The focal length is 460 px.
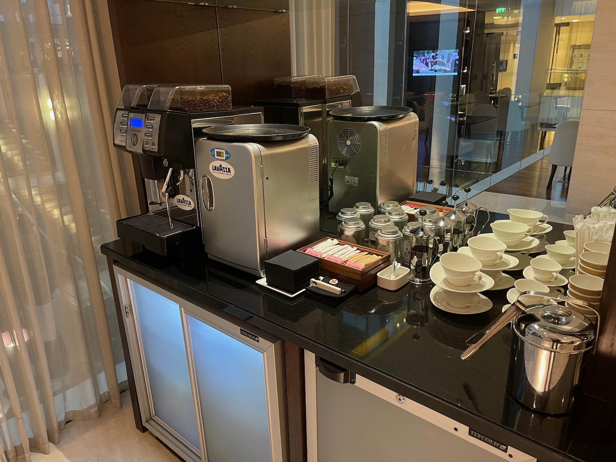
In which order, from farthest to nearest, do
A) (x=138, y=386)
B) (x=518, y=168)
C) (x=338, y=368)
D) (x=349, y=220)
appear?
(x=518, y=168), (x=138, y=386), (x=349, y=220), (x=338, y=368)

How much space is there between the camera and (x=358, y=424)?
1.25 meters

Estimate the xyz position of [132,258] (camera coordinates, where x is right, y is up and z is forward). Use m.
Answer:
(-0.67, -0.11, 1.75)

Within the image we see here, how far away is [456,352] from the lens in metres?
1.12

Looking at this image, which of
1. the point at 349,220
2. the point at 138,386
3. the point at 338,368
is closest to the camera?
the point at 338,368

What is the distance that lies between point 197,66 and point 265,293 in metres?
1.20

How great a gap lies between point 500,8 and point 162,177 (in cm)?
324

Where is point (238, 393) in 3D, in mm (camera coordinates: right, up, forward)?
(-232, -543, 1532)

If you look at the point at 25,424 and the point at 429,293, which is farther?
the point at 25,424

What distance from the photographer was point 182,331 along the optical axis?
166cm

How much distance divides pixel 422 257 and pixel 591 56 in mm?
2063

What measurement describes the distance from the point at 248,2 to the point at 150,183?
3.51 ft

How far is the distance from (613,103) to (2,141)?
10.1 ft

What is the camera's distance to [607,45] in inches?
101

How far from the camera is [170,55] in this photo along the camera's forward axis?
1.99 metres

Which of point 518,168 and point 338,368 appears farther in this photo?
point 518,168

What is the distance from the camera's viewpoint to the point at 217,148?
4.87 feet

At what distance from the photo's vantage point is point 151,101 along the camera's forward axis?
1.70m

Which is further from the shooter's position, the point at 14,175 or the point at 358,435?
the point at 14,175

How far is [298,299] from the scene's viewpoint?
1.41 m

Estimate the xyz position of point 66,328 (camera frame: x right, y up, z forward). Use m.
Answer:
(-1.11, -0.45, 2.10)

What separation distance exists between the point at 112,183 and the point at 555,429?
1905 millimetres

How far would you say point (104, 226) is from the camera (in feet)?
7.07
